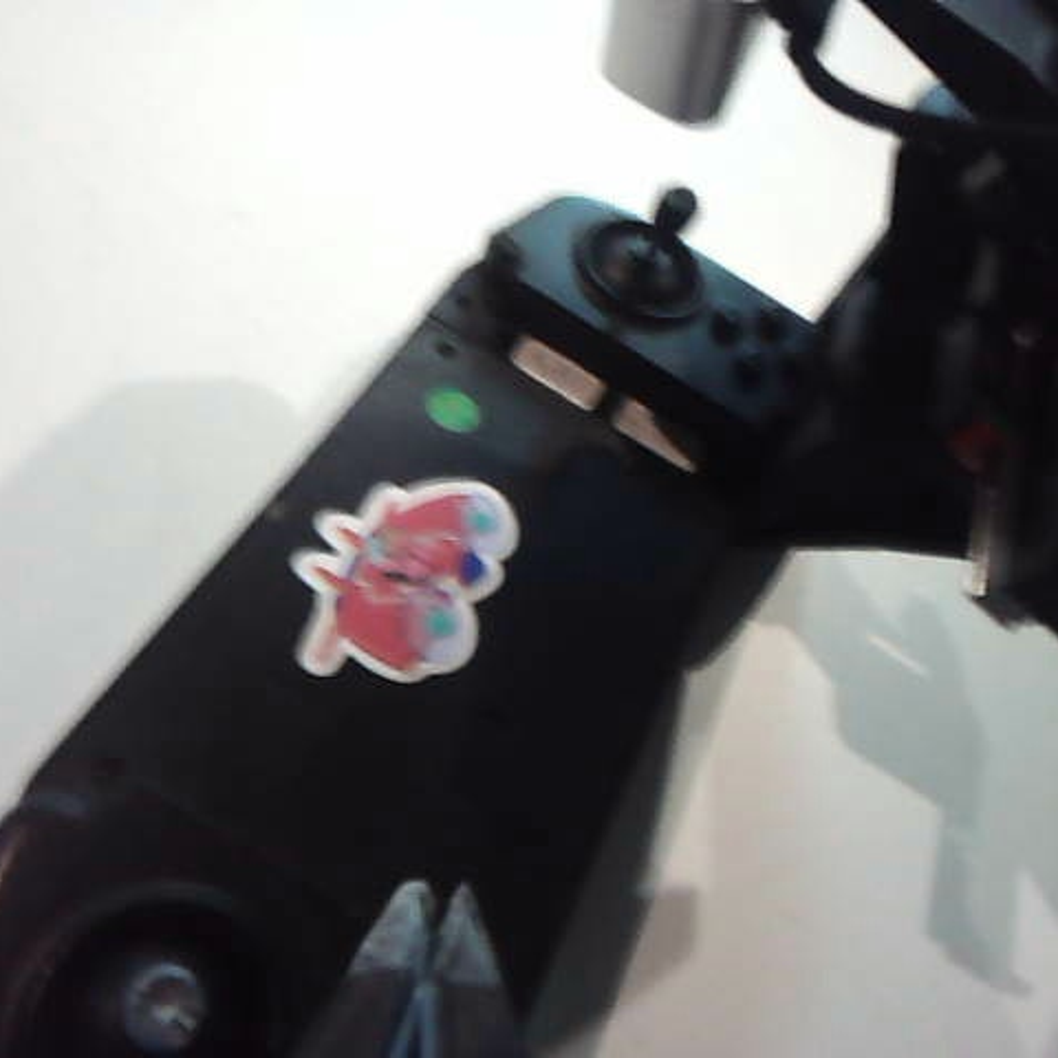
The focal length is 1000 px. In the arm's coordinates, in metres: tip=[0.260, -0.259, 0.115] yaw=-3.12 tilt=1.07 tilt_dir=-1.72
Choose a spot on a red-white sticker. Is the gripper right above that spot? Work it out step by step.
Red-white sticker: pixel (406, 578)
Spot straight below the gripper: (303, 1019)
Error right in the picture: about 0.003 m
Error up in the picture: about 0.067 m
Picture right, in the arm's axes = (cos(yaw), sin(yaw)) = (cos(-3.12), sin(-3.12)) = (-1.000, -0.022)
Picture up, in the arm's axes = (-sin(yaw), cos(yaw)) = (0.022, -1.000)
Move = error right * picture right + error up * picture up = 0.003 * (-1.000, -0.022) + 0.067 * (0.022, -1.000) = (-0.002, -0.067) m
Target = tip + move = (0.260, -0.259) + (-0.002, -0.067) = (0.258, -0.326) m
Length of the move = sqrt((-0.002)^2 + (-0.067)^2) = 0.067 m
Lined up (within 0.02 m)? 0.067 >= 0.02, so no
